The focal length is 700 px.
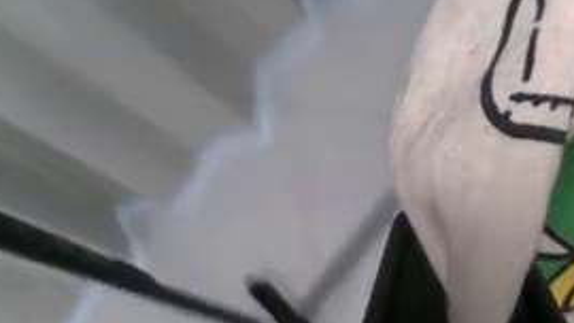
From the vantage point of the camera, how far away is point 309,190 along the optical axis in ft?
4.57

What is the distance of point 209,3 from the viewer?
1.37 m

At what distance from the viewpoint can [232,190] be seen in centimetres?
148.9

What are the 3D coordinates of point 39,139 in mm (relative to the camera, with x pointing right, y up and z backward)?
(-429, 34, -1303)

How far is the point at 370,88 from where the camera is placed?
1.43 m

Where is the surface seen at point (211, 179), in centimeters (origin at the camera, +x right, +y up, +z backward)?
(-15.4, -4.3, -152.9)

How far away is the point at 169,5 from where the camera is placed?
131.5cm

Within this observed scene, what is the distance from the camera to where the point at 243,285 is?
4.497 feet

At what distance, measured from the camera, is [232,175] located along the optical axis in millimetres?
1508

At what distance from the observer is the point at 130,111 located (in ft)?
4.51

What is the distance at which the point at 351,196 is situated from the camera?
1337mm
